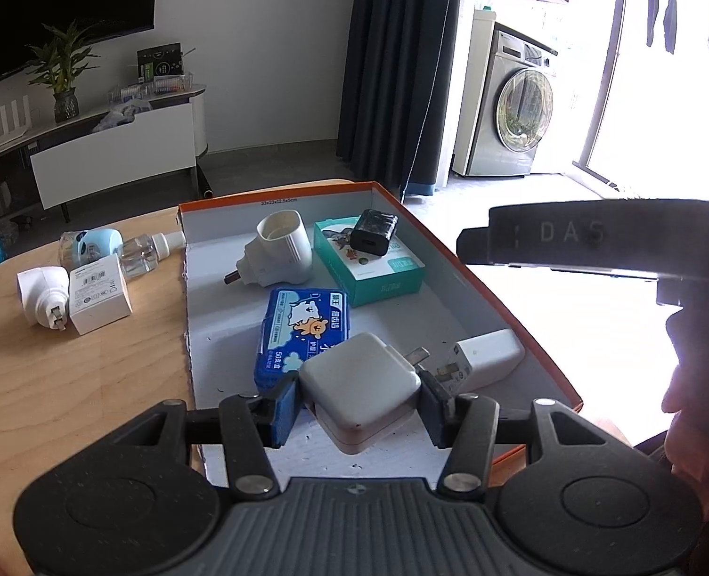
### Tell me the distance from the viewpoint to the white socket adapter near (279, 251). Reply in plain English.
From the lens, the white socket adapter near (279, 251) is about 27.0 cm away.

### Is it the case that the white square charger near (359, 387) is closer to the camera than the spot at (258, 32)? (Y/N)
Y

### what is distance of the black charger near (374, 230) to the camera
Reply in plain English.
The black charger near (374, 230) lies at roughly 29.5 cm from the camera.

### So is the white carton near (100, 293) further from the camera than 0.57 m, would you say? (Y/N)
N

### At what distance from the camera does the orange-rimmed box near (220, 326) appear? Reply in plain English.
The orange-rimmed box near (220, 326) lies at roughly 26.1 cm from the camera.

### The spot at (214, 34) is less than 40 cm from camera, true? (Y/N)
N

